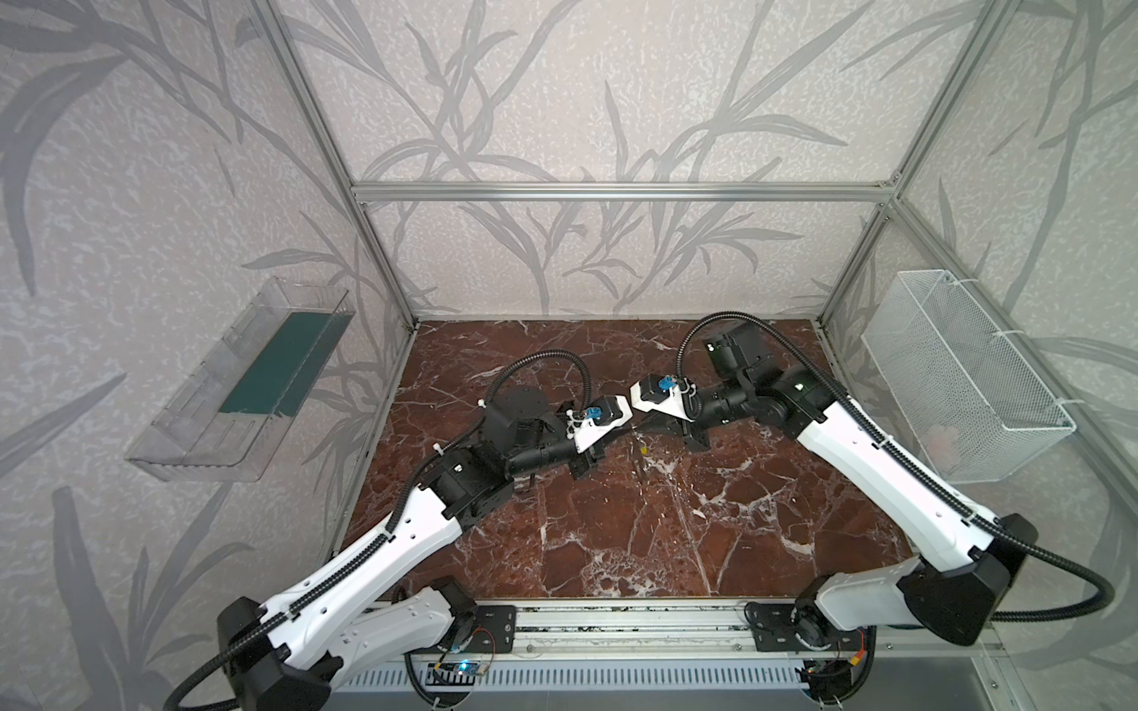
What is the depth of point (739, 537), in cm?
86.1
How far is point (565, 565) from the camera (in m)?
0.829
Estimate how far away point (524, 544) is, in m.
0.849
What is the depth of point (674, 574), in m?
0.819
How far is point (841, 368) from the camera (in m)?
1.184
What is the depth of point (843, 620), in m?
0.617
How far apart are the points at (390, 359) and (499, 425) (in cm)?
83.8
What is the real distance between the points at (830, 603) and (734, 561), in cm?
22.1
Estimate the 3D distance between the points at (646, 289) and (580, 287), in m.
0.185
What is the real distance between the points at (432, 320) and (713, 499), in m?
0.889
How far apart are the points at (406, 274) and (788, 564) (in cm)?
111.2
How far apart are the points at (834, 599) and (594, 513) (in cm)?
44.0
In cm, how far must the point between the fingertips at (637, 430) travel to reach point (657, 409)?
10.7
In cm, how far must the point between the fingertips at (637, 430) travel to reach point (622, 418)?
13.7
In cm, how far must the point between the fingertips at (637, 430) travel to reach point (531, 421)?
21.8
